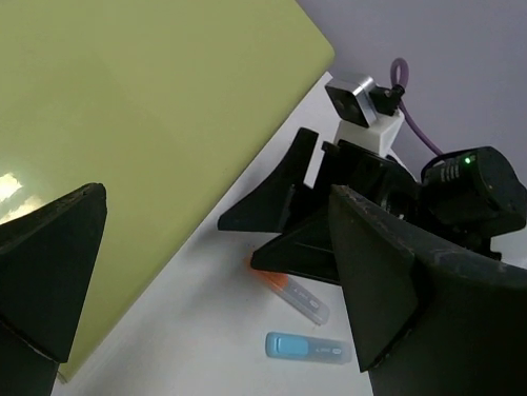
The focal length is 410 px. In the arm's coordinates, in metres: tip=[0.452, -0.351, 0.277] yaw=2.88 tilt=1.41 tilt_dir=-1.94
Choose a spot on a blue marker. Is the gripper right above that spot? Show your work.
Blue marker: pixel (283, 345)
Spot straight below the gripper: (155, 228)
Gap right in the picture ~ 0.234 m
Gap up in the picture ~ -0.038 m
Picture right, in the arm's axes = (cos(yaw), sin(yaw)) = (cos(2.88), sin(2.88)) = (-0.966, 0.259)
Picture up, in the arm's axes = (-sin(yaw), cos(yaw)) = (-0.259, -0.966)
Move = gap right * picture right + gap up * picture up = 0.234 * (-0.966, 0.259) + (-0.038) * (-0.259, -0.966) = (-0.216, 0.097) m
Target = tip + move = (0.452, -0.351) + (-0.216, 0.097) = (0.236, -0.254) m
Length of the move = sqrt((-0.216)**2 + 0.097**2) = 0.237 m
Lined up (within 0.02 m)? 0.237 >= 0.02, so no
